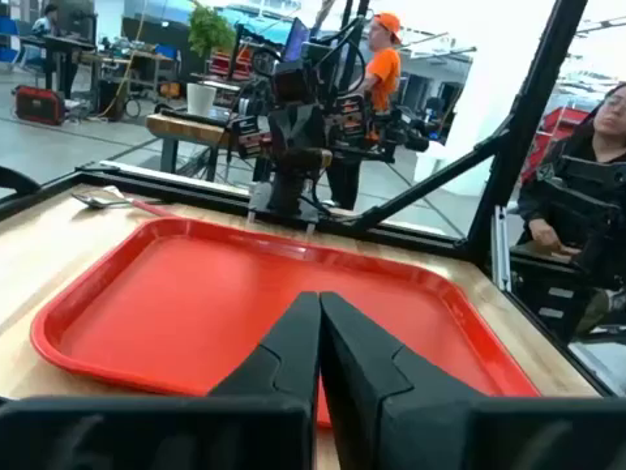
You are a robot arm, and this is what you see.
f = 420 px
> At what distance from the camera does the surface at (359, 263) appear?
63.5 centimetres
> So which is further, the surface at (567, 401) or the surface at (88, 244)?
The surface at (88, 244)
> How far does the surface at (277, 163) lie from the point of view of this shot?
72.9 centimetres
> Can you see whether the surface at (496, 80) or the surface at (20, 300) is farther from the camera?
The surface at (496, 80)
